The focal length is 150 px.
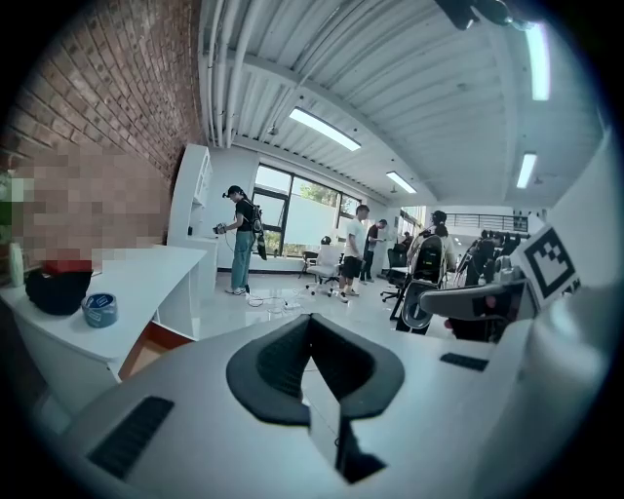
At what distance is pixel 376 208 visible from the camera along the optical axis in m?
4.576

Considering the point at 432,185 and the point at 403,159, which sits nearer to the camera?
the point at 403,159

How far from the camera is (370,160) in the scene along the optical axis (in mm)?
2852

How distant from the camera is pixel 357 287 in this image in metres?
2.847

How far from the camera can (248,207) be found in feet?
6.170

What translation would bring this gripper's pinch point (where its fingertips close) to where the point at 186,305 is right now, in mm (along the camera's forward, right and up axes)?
(689, -850, -361)

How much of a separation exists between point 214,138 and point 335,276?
132.66 inches

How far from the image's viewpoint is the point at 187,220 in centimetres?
140.1

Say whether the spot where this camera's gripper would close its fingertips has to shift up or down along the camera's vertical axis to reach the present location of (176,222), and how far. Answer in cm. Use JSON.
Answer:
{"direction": "up", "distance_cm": 31.2}

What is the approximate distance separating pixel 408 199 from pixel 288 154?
12.693 ft

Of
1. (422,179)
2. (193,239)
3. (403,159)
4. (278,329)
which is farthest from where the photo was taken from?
(422,179)

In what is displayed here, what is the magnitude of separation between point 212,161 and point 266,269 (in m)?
2.519

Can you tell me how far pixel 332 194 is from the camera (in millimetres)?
4220

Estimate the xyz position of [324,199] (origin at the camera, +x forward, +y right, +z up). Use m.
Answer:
(4.087, 0.422, 1.320)

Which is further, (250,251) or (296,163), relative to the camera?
(296,163)

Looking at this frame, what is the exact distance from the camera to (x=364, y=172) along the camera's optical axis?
3.478m

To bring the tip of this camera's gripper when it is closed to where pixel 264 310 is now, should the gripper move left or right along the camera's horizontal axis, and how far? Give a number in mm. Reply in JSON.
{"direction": "left", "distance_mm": 561}

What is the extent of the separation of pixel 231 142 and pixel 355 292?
3.738m

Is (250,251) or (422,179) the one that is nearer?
(250,251)

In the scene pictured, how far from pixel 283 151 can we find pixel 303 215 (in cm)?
164.5

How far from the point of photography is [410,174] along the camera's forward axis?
9.699 feet

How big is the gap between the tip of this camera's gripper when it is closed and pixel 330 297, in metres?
2.492

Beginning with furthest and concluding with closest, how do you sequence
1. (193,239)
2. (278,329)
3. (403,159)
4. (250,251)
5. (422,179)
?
(422,179)
(403,159)
(250,251)
(193,239)
(278,329)

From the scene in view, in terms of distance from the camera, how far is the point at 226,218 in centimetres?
264.8

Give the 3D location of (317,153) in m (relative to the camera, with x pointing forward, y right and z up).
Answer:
(2.993, 0.179, 2.067)

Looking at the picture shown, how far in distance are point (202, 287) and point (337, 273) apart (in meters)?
2.139

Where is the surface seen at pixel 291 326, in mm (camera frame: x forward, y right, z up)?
(86, -12, -52)
